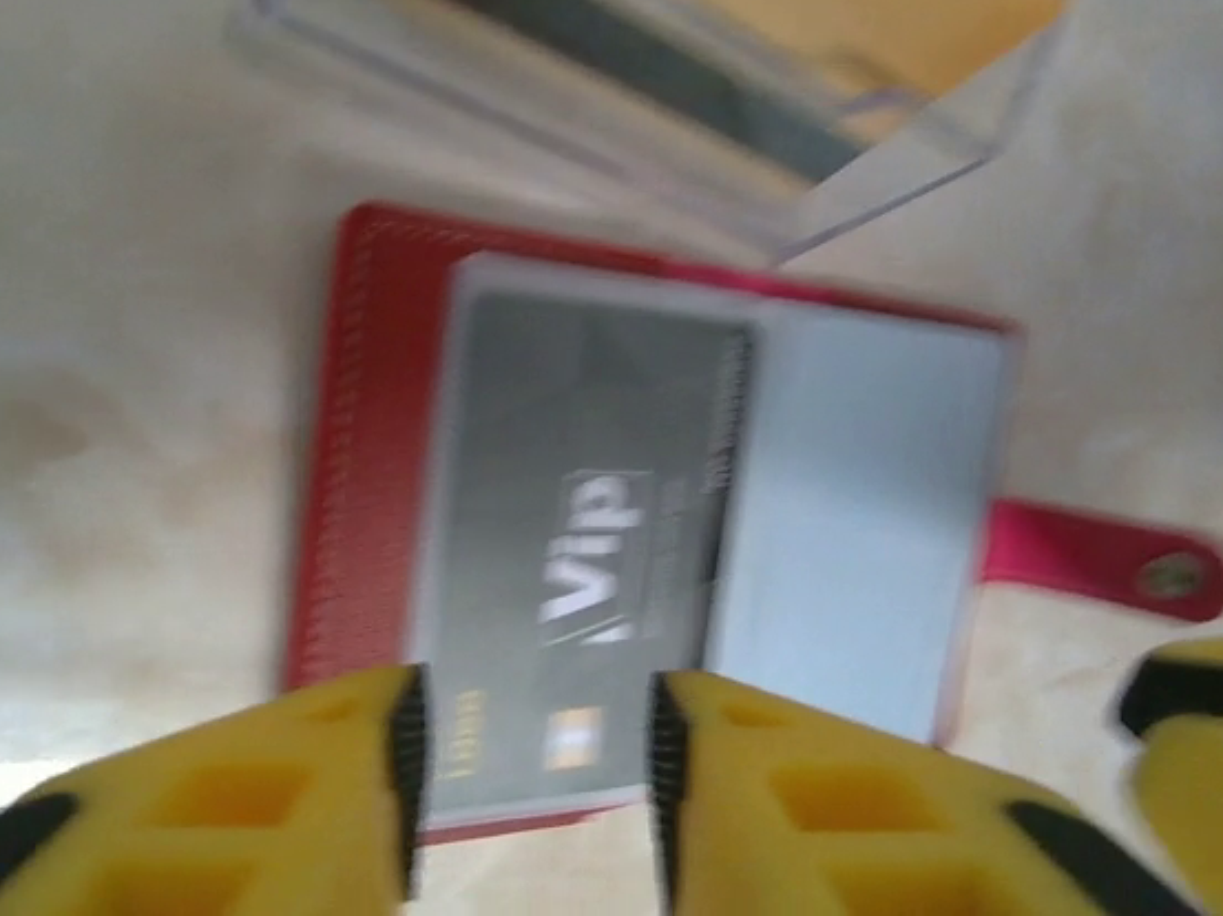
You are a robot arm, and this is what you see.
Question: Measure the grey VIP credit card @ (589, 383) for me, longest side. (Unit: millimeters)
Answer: About 94 mm.

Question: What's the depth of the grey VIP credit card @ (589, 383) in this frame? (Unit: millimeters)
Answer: About 145 mm.

